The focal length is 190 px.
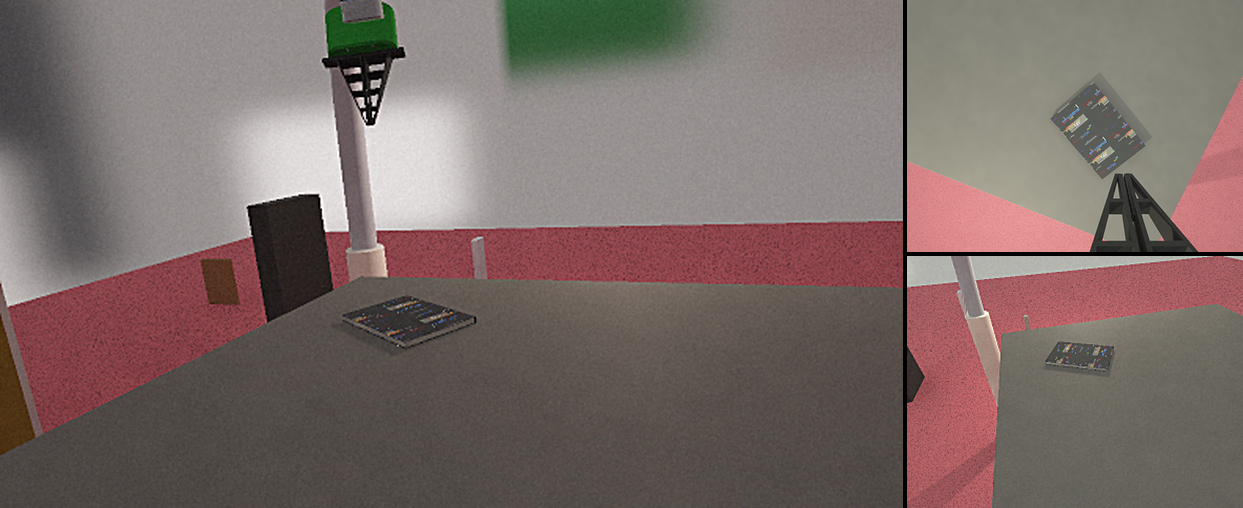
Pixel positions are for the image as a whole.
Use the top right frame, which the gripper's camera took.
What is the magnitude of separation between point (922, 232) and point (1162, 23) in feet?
6.038

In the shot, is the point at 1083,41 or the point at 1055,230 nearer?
the point at 1083,41

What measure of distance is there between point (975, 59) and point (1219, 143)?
4.190ft

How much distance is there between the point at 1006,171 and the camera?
441 millimetres

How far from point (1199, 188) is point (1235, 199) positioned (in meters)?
0.232

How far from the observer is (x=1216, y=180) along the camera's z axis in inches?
42.50

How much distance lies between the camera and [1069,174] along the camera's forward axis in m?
0.425

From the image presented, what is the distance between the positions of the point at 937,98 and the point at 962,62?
9.9 cm

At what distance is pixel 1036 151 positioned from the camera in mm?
427

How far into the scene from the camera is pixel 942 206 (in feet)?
4.334

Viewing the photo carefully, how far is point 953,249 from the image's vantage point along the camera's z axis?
135.7 cm

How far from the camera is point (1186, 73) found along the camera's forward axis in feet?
1.202

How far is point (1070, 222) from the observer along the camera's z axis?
1.443 ft

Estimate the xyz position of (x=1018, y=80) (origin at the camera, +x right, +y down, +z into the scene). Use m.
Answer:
(-0.121, -0.097, 0.410)

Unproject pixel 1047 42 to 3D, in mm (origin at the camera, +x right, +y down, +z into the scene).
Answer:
(-57, -174, 393)
